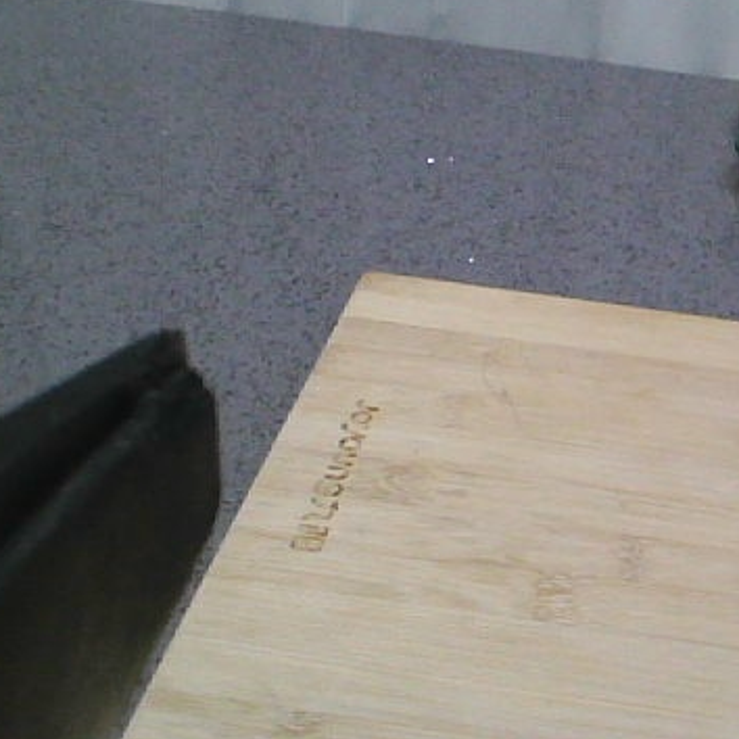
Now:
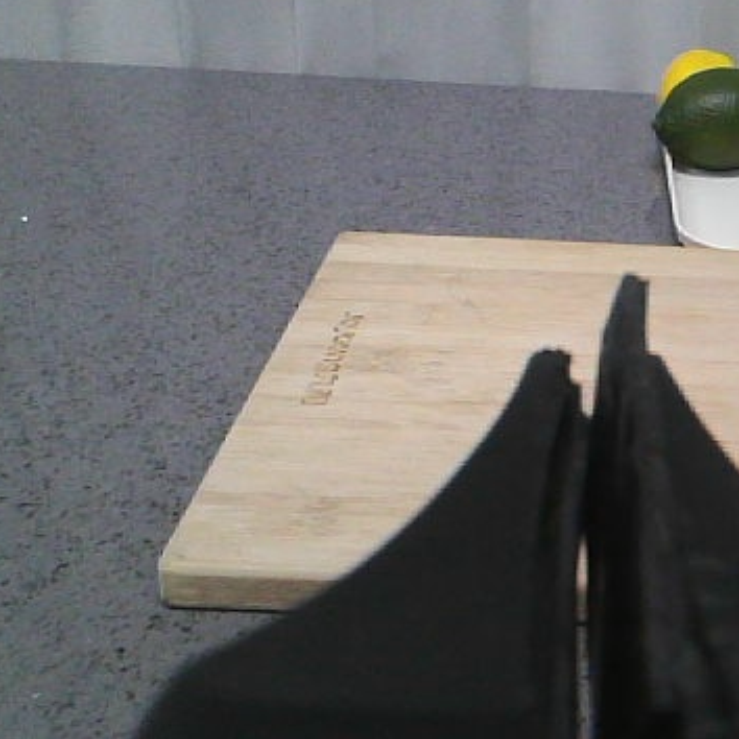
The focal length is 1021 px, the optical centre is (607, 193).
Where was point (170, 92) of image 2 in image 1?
[200, 44]
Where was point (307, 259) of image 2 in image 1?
[326, 298]
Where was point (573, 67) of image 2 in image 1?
[647, 45]
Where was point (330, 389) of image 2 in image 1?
[328, 526]
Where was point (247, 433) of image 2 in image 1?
[220, 591]
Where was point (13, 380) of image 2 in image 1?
out of view
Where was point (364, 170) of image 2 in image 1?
[403, 170]
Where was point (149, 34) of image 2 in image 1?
out of view
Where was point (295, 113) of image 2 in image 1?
[334, 83]
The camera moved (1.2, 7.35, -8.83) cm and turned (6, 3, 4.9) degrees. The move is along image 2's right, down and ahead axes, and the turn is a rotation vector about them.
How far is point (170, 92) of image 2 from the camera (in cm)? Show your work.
Match in image 1: (200, 44)
Lens distortion: small
Corrected for the turn = (200, 44) rotated by (-6, -3, -4.9) degrees = (133, 188)
Parallax in y = 188 - 92 = 96 px
Pixels from centre = 188 - 193 = -5 px
Depth = (focal length * move down - pixels from centre * move ahead) / parallax = (1021 * 7.35 - (-5) * (-8.83)) / 96 = (7504.35 - 44.15) / 96 = 7460.2 / 96 = 77.7 cm
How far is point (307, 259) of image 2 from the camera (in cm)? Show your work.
Match in image 1: (326, 298)
Lens distortion: small
Corrected for the turn = (326, 298) rotated by (-6, -3, -4.9) degrees = (277, 437)
Parallax in y = 437 - 259 = 178 px
Pixels from centre = 437 - 193 = 244 px
Depth = (focal length * move down - pixels from centre * move ahead) / parallax = (1021 * 7.35 - 244 * (-8.83)) / 178 = (7504.35 - (-2154.52)) / 178 = 9658.87 / 178 = 54.3 cm
